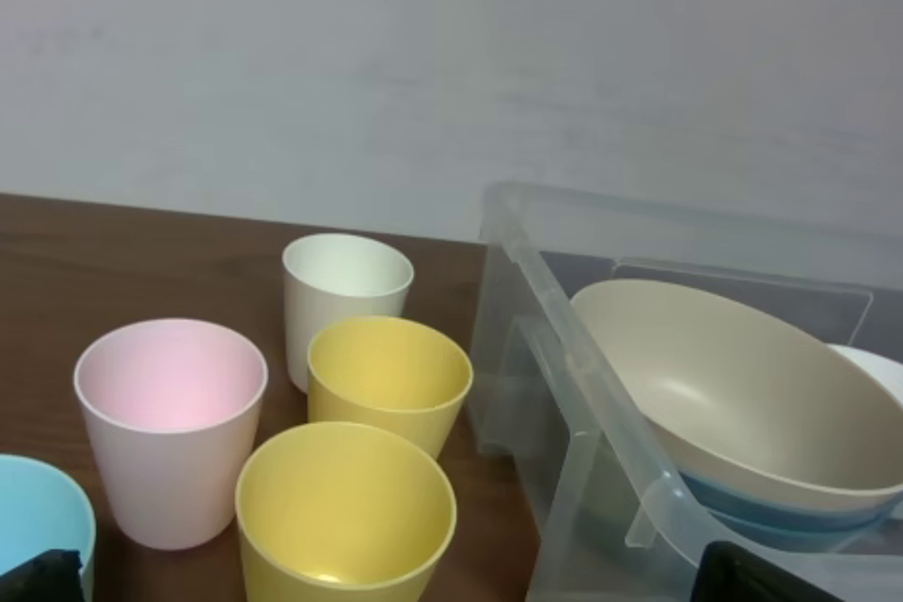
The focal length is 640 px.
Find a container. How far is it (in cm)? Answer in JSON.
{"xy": [888, 295], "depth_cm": 42.2}
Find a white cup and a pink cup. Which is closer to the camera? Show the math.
White cup: pixel (347, 273), depth: about 39.0 cm
Pink cup: pixel (169, 381), depth: about 29.5 cm
Comparison: 29.5 < 39.0
Closer: pink cup
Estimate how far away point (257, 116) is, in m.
0.542
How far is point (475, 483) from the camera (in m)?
0.352
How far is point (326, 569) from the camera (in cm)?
27.6
